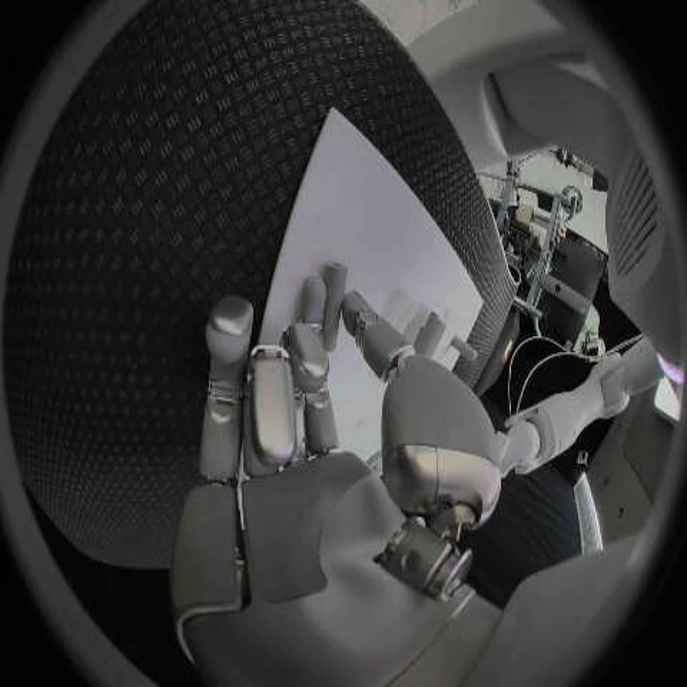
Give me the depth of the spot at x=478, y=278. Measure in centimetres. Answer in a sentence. The distance from the camera to the spot at x=478, y=278 is 27.1 cm.
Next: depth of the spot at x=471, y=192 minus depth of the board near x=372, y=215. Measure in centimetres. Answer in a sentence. The extra depth of the spot at x=471, y=192 over the board near x=372, y=215 is 5.1 cm.
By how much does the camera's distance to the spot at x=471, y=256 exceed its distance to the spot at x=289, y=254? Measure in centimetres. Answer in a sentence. Measured from the camera, the spot at x=471, y=256 sits behind the spot at x=289, y=254 by 12.1 cm.
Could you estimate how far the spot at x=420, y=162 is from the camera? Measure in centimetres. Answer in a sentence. The spot at x=420, y=162 has a depth from the camera of 12.5 cm.
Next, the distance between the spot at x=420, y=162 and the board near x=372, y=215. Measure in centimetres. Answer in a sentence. The vector from the spot at x=420, y=162 to the board near x=372, y=215 has a length of 6.5 cm.
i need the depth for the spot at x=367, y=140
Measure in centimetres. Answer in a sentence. The distance between the lens and the spot at x=367, y=140 is 9.9 cm.
